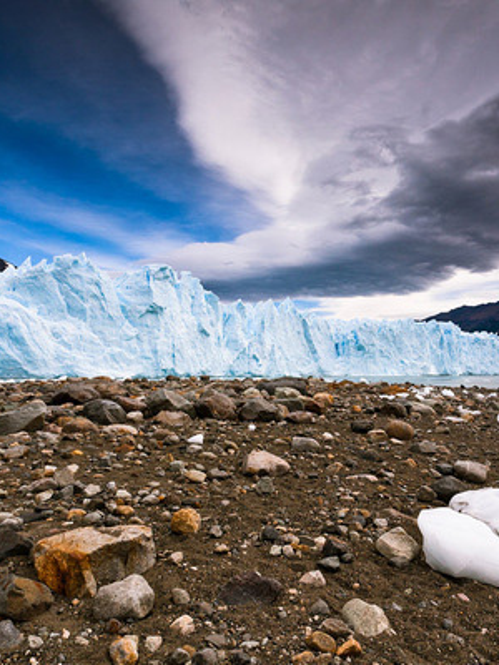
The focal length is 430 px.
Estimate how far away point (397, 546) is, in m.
2.914
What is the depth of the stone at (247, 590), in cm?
232.4
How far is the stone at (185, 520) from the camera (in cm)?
286.4
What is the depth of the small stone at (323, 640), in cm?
200.4
